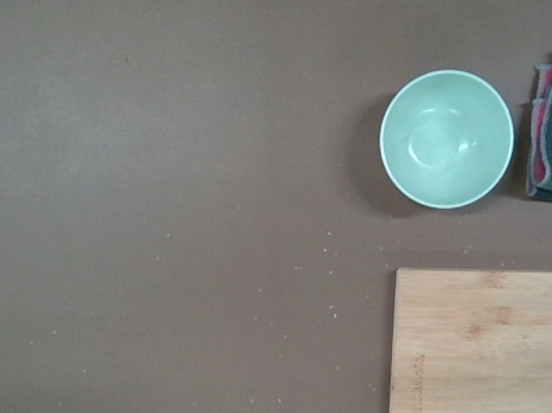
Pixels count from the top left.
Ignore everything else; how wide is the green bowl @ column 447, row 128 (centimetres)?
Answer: roughly 11.8 cm
